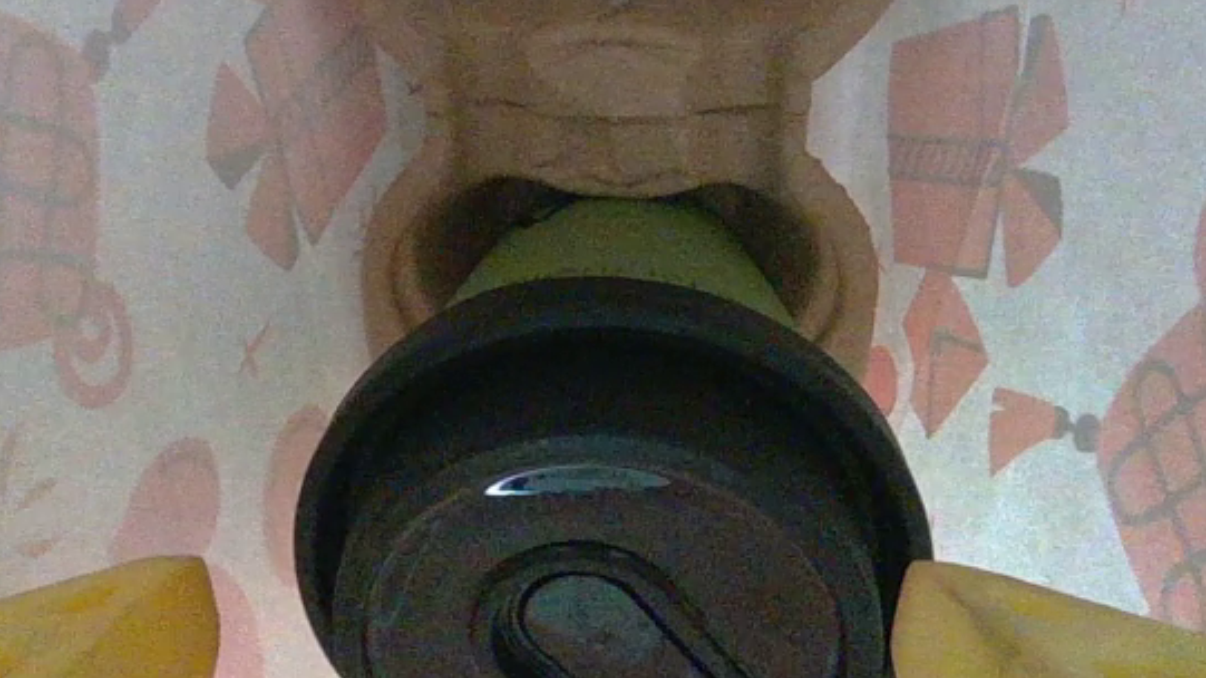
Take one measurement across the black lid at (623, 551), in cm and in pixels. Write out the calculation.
True size ~ 7.0 cm
Endpoints: (295, 547), (928, 555)
Size in the image = sqrt((928 - 295)**2 + (555 - 547)**2) = 633 px
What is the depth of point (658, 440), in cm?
8.3
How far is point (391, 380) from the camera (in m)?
0.090
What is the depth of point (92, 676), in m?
0.071
